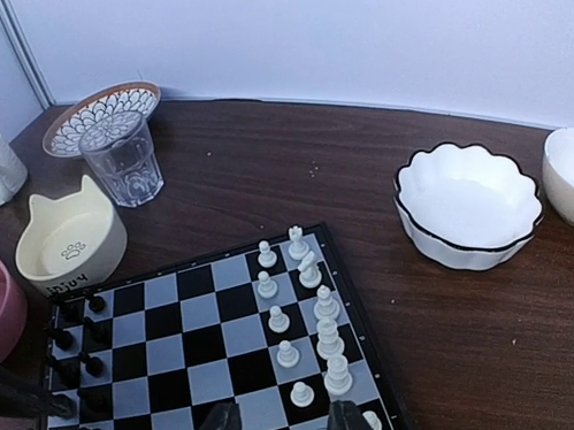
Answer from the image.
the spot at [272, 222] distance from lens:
0.390 m
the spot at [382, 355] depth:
0.261 m
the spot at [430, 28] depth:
0.438 m
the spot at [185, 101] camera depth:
0.609 m
